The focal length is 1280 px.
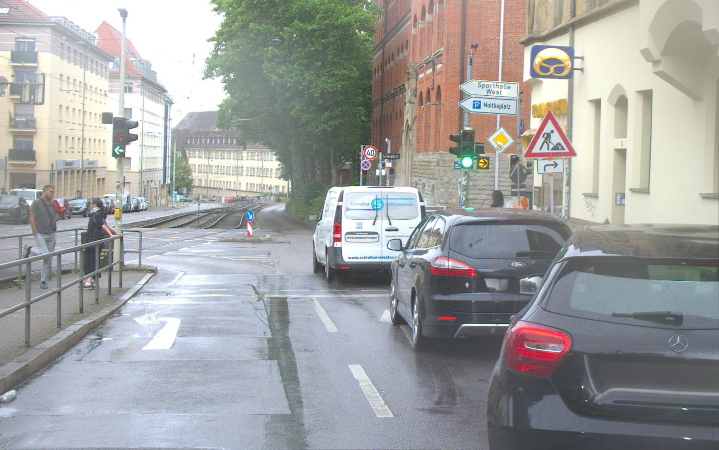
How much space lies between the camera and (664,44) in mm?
19053

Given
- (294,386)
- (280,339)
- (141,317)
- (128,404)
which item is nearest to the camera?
(128,404)

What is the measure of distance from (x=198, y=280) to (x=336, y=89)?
168ft

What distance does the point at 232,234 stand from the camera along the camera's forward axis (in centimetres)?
4542

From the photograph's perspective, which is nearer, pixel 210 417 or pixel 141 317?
pixel 210 417

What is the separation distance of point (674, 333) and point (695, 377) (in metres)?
0.21

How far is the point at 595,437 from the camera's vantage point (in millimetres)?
5516

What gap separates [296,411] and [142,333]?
5921mm

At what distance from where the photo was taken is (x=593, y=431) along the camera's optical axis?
561 centimetres

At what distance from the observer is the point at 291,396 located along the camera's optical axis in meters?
10.3

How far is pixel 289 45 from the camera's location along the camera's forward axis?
78002 millimetres

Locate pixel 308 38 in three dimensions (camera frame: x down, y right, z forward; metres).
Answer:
(-10.64, -2.89, 75.82)

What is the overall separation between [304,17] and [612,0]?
54581mm

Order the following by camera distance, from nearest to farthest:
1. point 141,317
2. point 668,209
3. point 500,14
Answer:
point 141,317 < point 668,209 < point 500,14

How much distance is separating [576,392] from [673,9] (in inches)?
542

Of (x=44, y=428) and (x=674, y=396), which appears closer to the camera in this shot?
(x=674, y=396)

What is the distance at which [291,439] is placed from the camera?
27.5 ft

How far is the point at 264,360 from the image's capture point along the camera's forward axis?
12622 millimetres

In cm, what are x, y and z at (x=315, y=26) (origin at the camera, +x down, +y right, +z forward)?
(-1135, -248, 7571)

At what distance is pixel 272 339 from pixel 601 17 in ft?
45.2

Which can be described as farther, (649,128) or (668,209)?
(649,128)

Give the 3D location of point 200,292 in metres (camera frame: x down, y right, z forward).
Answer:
(1.22, -2.69, 22.01)

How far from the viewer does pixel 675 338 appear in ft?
18.1
